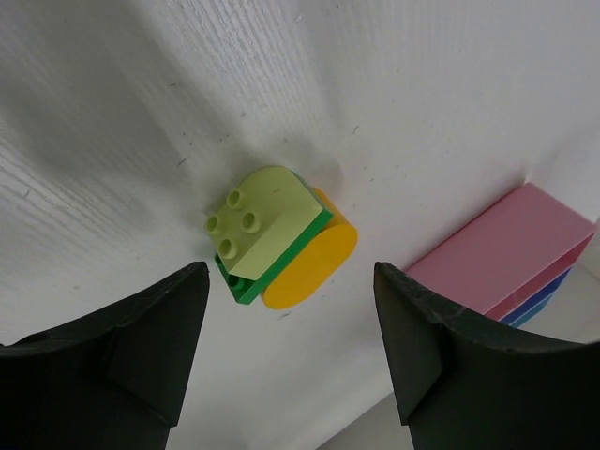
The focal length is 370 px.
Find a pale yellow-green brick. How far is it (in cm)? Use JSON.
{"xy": [265, 213], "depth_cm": 15.5}
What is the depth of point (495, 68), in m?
0.212
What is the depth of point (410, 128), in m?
0.208
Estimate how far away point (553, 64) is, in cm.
24.1
